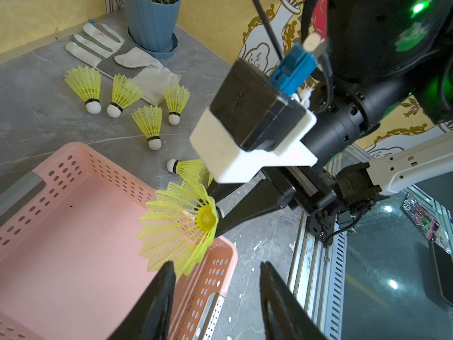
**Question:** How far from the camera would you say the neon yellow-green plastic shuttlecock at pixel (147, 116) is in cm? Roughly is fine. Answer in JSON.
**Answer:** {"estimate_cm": 38}

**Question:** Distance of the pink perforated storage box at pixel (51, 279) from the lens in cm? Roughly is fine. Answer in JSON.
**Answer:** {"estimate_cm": 26}

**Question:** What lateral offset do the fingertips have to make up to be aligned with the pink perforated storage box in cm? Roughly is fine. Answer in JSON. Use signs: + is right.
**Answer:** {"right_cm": -23}

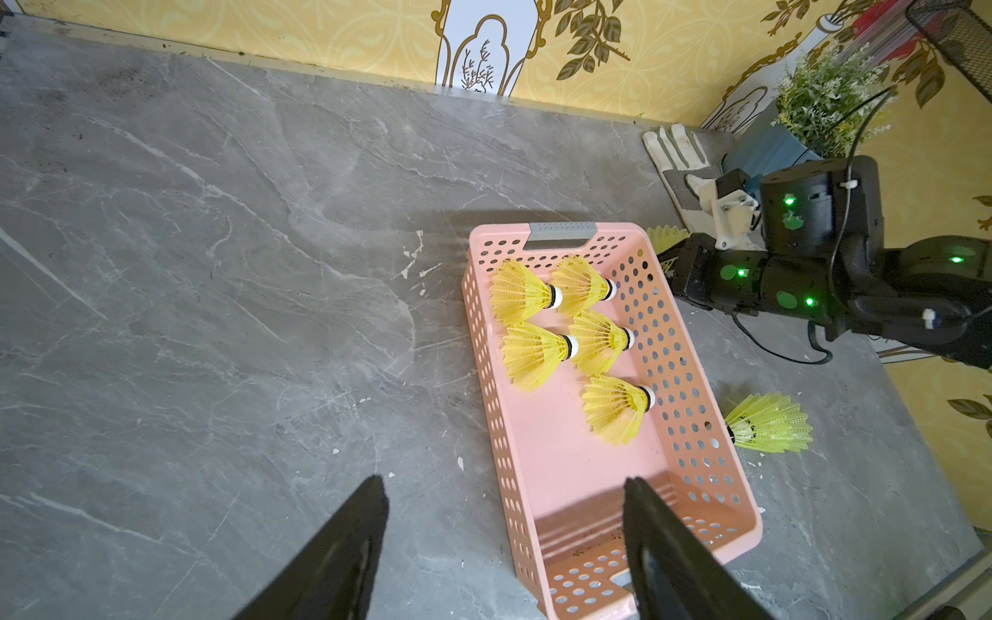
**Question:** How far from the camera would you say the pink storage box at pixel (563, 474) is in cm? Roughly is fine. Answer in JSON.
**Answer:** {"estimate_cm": 34}

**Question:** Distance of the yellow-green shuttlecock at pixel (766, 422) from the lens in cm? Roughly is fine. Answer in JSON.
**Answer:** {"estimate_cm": 38}

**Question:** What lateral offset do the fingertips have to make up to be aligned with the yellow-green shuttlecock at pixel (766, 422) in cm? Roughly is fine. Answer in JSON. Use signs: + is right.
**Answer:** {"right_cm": 30}

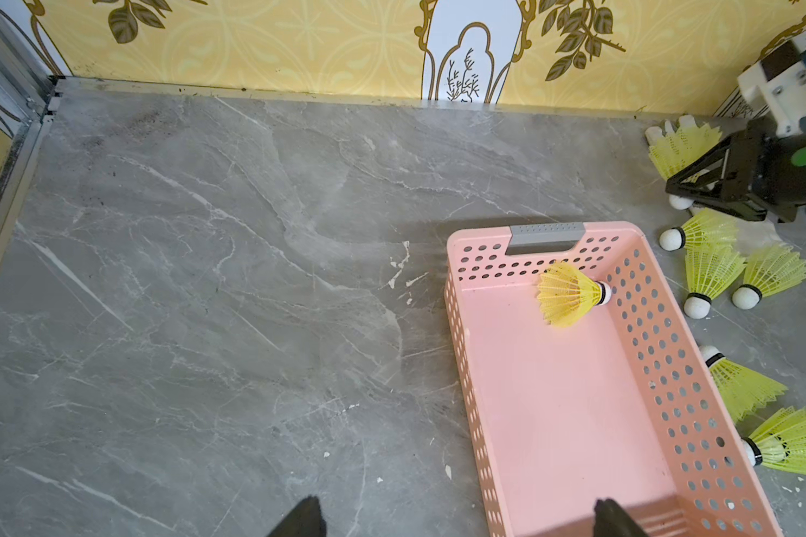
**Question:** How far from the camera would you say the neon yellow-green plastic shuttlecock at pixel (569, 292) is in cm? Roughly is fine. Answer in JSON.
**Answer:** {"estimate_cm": 38}

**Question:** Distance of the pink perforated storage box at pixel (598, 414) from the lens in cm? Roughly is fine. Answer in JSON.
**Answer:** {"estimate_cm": 37}

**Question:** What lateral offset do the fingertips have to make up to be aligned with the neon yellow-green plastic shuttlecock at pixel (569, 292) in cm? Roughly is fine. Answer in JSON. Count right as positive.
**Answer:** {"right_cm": 13}

